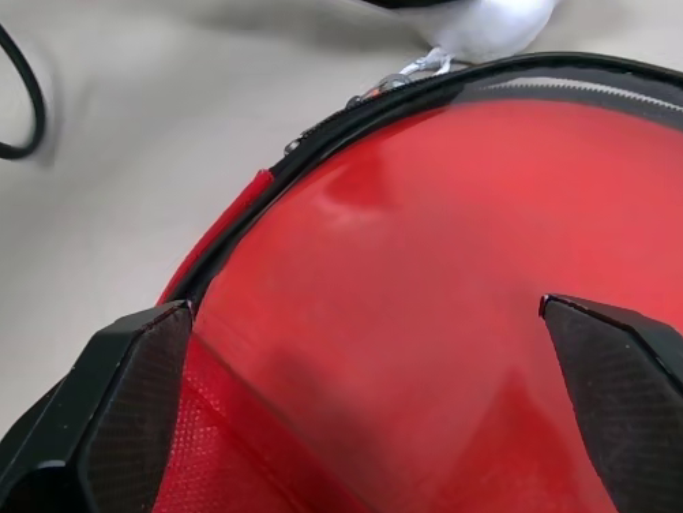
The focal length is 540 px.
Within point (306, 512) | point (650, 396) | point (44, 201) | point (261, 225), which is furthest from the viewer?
point (44, 201)

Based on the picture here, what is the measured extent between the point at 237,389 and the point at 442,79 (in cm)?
11.4

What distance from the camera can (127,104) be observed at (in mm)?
219

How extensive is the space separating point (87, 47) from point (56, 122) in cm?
5.0

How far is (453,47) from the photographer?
0.700 ft

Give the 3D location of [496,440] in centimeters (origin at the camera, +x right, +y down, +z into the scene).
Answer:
(3.1, 3.6, 10.7)

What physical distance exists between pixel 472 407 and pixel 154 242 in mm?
116

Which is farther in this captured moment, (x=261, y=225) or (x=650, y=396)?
(x=261, y=225)

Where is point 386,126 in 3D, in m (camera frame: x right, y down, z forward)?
(0.013, -0.039, 0.164)

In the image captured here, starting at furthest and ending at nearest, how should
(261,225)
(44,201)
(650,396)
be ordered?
(44,201)
(261,225)
(650,396)

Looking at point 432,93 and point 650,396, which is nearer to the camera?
point 650,396

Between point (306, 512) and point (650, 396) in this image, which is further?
point (306, 512)

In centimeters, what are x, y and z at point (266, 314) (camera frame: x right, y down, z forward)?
(-1.8, 1.4, 12.9)

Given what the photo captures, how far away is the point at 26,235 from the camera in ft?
0.590

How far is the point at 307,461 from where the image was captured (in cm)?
10.8

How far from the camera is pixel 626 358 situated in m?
0.080

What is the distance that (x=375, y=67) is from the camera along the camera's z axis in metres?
0.225

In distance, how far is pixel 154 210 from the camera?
0.185 metres

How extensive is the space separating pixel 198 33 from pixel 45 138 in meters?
0.085

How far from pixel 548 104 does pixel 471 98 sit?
0.023 meters

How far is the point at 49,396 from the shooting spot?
69 mm

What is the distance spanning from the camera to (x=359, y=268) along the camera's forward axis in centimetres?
13.7

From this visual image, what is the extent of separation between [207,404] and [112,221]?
0.096 meters
